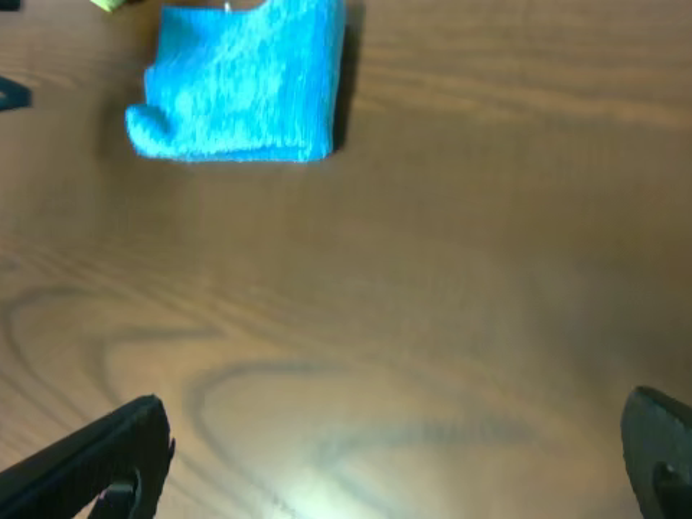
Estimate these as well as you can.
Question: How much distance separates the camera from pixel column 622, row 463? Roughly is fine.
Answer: 8 inches.

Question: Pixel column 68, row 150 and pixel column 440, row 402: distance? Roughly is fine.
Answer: 16 inches.

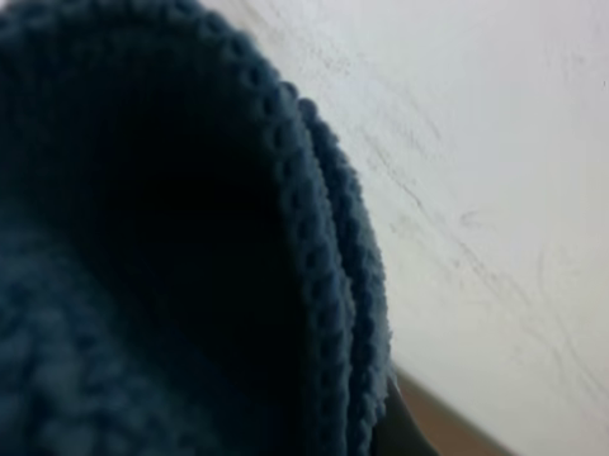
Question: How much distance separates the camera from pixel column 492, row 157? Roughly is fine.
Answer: 9 inches.

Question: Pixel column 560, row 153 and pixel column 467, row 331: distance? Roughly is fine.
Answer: 8 inches.

